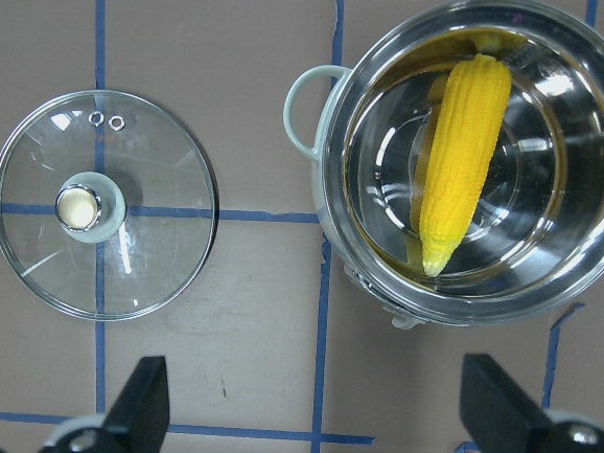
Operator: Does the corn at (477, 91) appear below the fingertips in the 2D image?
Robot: no
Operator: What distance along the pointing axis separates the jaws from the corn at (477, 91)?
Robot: about 0.272 meters
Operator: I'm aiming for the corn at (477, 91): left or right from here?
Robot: right
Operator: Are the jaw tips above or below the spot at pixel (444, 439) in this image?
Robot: above
